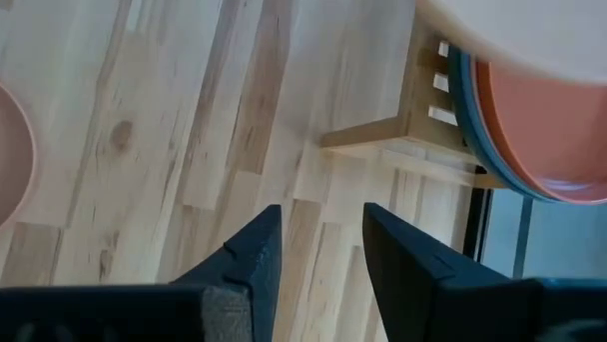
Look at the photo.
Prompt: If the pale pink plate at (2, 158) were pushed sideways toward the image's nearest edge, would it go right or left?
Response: Left

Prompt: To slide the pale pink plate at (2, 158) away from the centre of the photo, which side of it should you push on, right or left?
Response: Right

